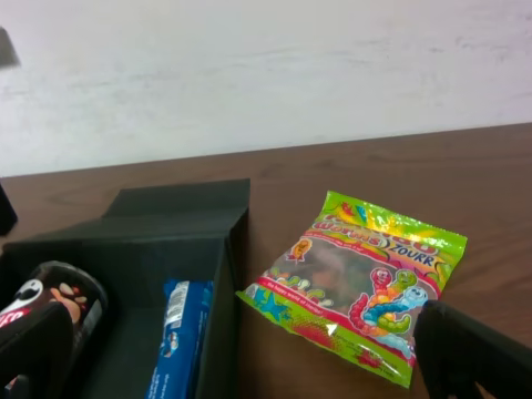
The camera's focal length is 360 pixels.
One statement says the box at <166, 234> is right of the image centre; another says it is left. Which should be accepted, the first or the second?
The second.
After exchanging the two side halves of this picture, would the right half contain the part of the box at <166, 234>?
Yes.
